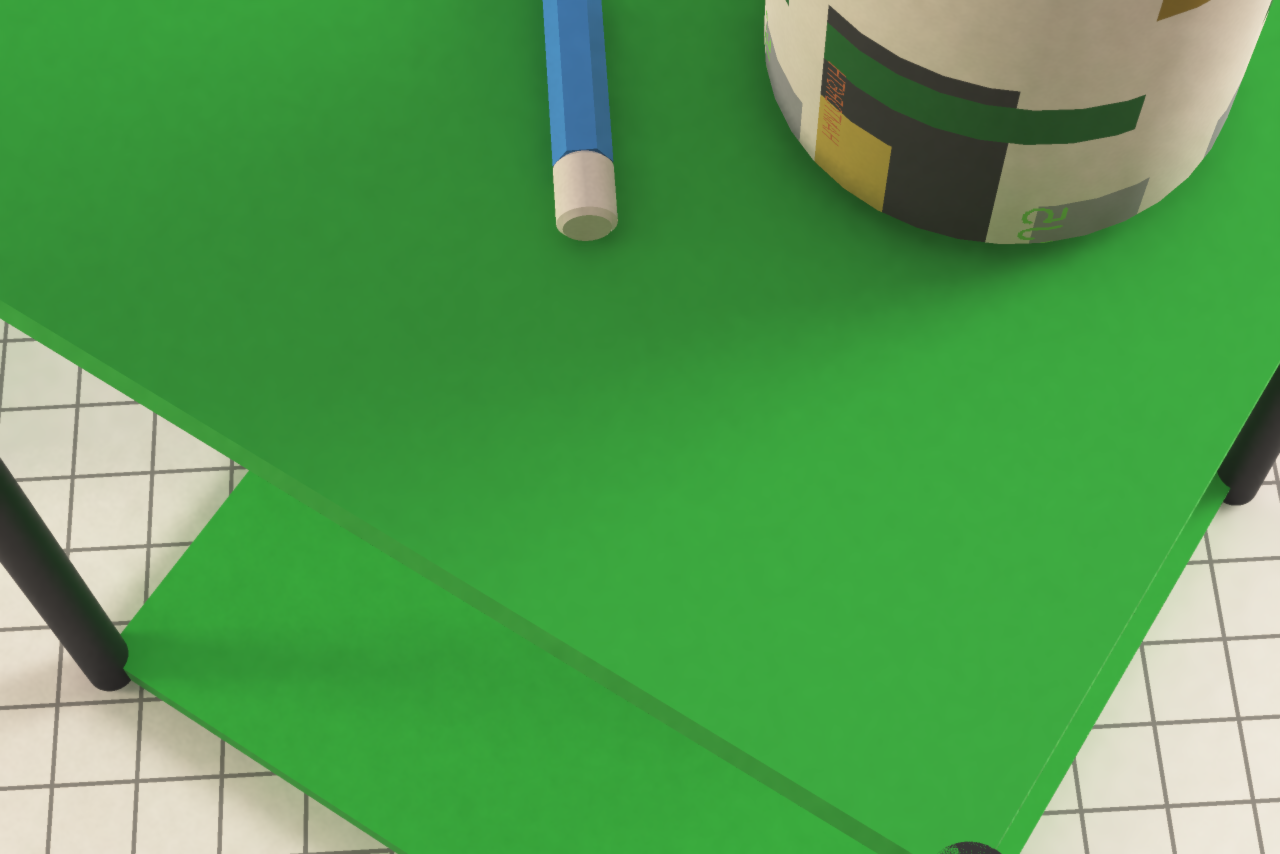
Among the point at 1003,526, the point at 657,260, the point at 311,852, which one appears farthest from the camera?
the point at 311,852

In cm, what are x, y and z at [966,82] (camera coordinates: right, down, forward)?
(4.7, -5.0, 31.8)

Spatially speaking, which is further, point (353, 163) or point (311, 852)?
point (311, 852)

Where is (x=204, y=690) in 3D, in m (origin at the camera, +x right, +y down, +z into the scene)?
(-0.121, 0.073, 0.608)

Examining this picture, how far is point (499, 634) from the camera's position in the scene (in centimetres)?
61.4

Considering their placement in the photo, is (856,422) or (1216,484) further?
(1216,484)

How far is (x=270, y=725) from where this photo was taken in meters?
0.603

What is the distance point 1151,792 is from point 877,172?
1.002 feet

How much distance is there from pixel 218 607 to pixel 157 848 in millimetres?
69

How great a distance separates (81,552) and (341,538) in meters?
0.078

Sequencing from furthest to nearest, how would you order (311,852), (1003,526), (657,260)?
(311,852)
(657,260)
(1003,526)

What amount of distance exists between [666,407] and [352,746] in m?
0.278

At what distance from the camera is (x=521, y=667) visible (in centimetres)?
60.9

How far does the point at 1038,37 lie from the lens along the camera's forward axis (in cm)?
30.5

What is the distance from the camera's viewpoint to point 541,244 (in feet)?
1.195

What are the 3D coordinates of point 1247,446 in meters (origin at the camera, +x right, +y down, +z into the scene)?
(0.168, 0.005, 0.605)

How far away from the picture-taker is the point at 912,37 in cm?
31.4

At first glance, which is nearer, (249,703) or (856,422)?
(856,422)

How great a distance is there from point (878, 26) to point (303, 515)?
350mm

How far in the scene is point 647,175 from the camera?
369 millimetres

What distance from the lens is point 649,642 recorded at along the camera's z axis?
33.3 centimetres

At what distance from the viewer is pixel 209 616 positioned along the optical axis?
618 mm

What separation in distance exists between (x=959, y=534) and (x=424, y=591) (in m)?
0.302
